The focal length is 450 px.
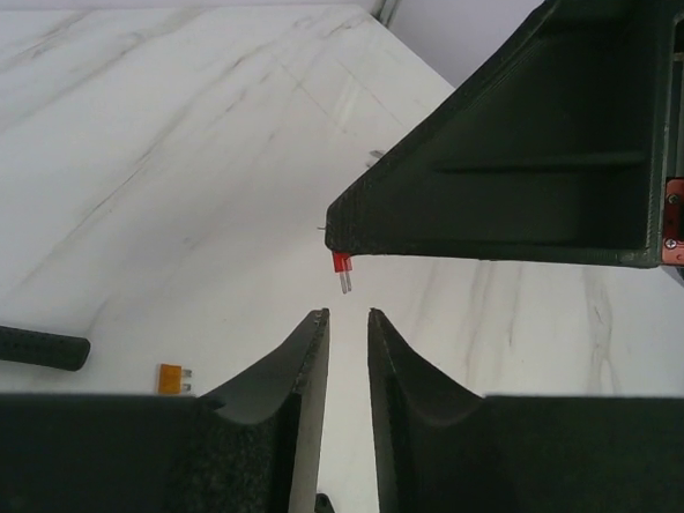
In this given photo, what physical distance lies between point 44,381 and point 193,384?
80 millimetres

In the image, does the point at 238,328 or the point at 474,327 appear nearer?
the point at 238,328

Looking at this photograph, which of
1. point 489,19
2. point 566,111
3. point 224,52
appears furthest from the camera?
point 489,19

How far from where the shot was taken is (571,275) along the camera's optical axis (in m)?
0.481

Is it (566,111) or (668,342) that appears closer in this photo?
(566,111)

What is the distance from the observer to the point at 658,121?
3.77 inches

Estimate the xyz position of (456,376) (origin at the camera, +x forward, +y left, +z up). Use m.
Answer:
(0.349, -0.089, -0.093)

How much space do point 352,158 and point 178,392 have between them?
296 millimetres

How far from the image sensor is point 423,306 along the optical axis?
1.250 ft

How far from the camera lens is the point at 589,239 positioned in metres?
0.111

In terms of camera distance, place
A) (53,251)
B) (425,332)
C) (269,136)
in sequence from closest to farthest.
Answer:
(53,251) → (425,332) → (269,136)

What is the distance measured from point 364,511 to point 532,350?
211 millimetres

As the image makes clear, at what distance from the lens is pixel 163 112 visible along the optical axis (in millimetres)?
417

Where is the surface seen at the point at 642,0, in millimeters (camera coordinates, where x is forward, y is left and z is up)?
(100, -67, 57)

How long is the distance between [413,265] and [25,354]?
29.0 cm

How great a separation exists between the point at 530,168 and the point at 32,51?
1.531 feet

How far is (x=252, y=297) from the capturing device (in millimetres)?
330

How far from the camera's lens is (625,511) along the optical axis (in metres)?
0.028

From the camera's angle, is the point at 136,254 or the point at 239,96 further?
the point at 239,96

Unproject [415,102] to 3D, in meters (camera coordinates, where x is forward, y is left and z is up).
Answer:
(0.597, -0.097, 0.203)

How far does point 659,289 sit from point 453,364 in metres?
0.338

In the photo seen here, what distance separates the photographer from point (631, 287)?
1.669ft

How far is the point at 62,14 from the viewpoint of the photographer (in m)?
0.453
